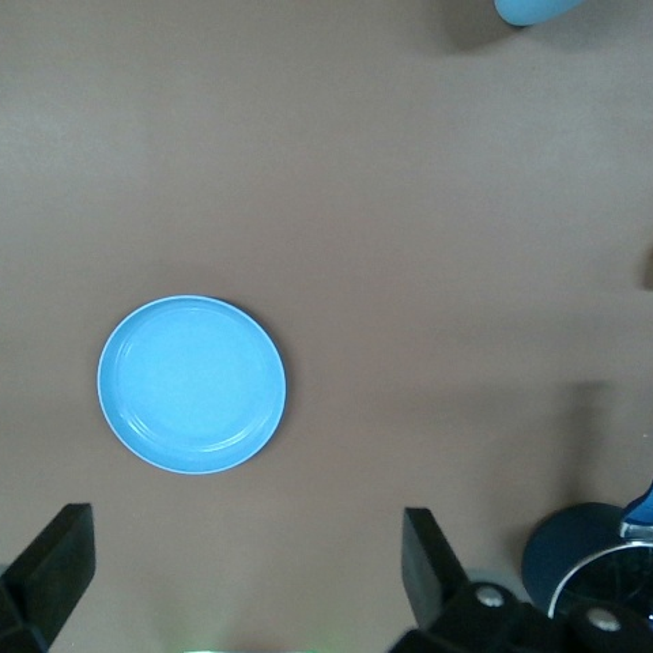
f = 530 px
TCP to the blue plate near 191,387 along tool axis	0.41 meters.
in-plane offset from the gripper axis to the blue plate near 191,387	Left 0.09 meters, down 0.05 meters.
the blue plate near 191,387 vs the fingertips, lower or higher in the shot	Higher.
